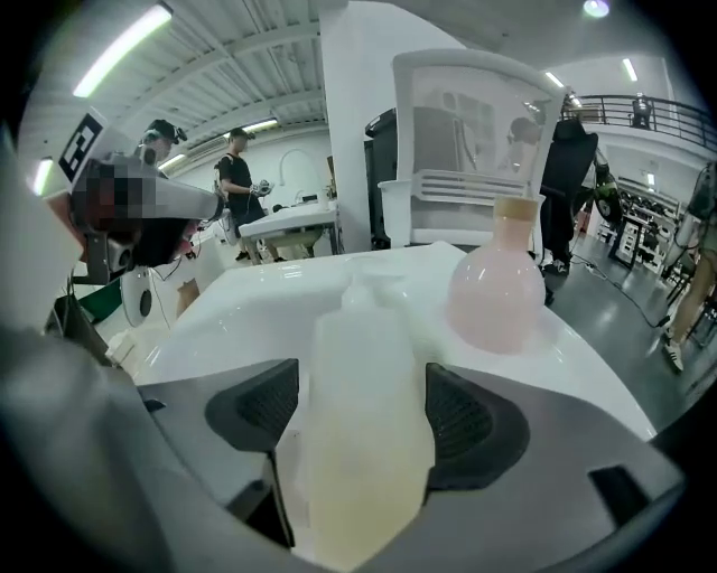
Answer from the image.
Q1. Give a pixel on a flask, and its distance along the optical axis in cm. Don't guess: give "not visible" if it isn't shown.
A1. (495,294), 10.2cm

